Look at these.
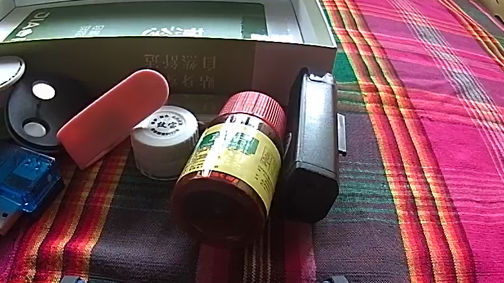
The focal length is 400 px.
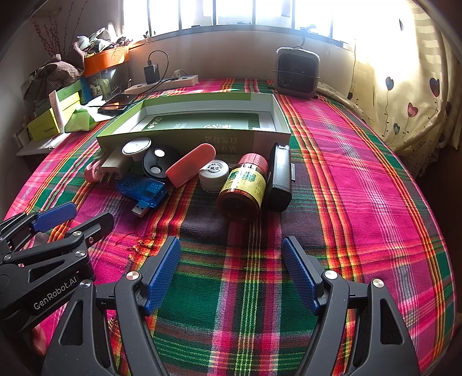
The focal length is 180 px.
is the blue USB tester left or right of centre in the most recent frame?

left

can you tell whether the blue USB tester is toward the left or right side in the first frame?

left

